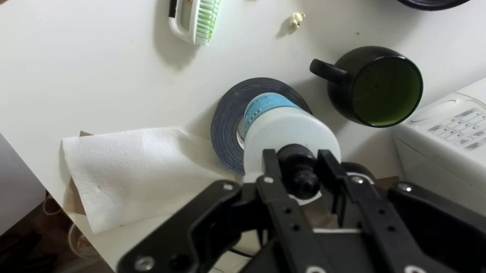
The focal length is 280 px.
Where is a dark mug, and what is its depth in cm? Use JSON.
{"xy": [379, 87], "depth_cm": 41.5}
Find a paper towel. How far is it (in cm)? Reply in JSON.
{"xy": [141, 170], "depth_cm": 46.0}
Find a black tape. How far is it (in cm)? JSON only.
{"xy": [227, 131], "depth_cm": 41.5}
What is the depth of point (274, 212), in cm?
9.5
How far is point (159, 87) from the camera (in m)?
0.441
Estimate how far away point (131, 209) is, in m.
0.508
